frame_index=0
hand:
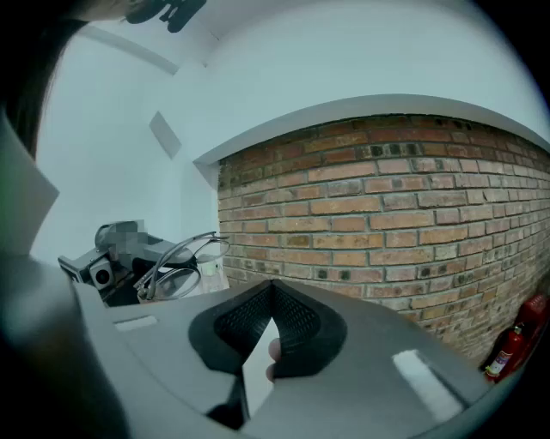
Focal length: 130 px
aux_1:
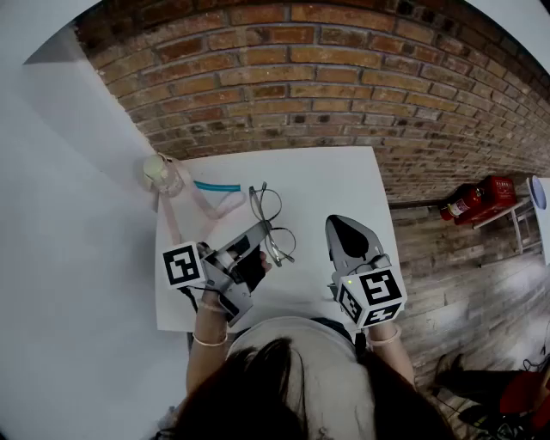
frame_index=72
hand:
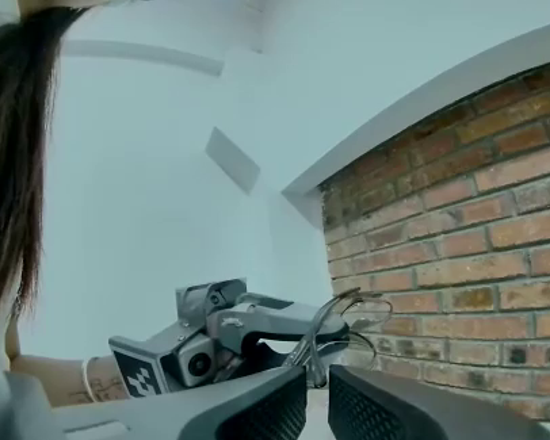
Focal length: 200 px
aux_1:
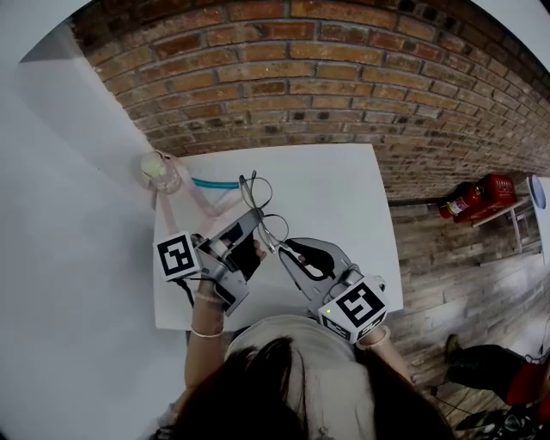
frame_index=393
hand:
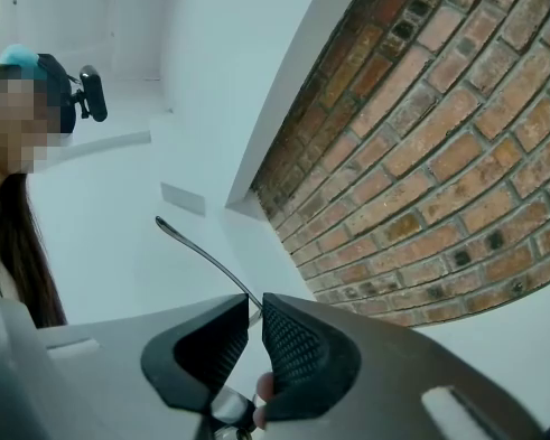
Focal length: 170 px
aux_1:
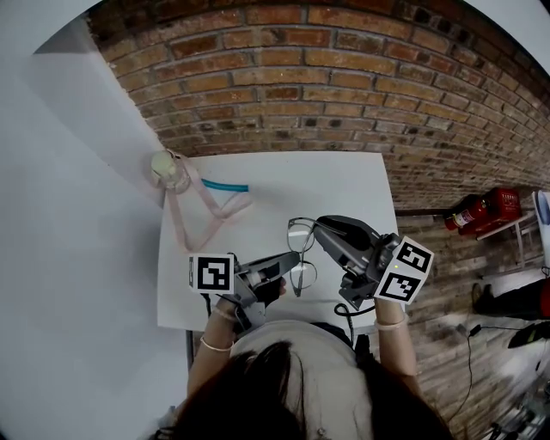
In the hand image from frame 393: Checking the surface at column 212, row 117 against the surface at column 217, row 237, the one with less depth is the surface at column 212, row 117.
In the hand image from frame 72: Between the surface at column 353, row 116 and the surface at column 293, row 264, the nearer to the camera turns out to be the surface at column 353, row 116.
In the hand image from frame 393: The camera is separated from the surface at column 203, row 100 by 55.1cm.
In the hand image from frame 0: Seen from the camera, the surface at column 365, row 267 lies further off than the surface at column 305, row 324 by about 30.0cm.
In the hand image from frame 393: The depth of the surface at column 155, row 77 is 113.6cm.
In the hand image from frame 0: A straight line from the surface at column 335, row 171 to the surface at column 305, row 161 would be 11.9cm long.
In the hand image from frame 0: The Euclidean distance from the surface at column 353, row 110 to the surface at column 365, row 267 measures 51.1cm.
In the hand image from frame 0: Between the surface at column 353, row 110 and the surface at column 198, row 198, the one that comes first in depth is the surface at column 353, row 110.
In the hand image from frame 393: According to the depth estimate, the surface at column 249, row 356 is 49.9cm from the camera.
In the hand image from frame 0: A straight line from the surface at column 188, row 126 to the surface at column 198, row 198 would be 39.2cm long.
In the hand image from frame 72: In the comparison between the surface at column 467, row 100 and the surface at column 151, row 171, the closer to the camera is the surface at column 467, row 100.
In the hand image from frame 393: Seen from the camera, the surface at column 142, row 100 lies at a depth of 90.5cm.
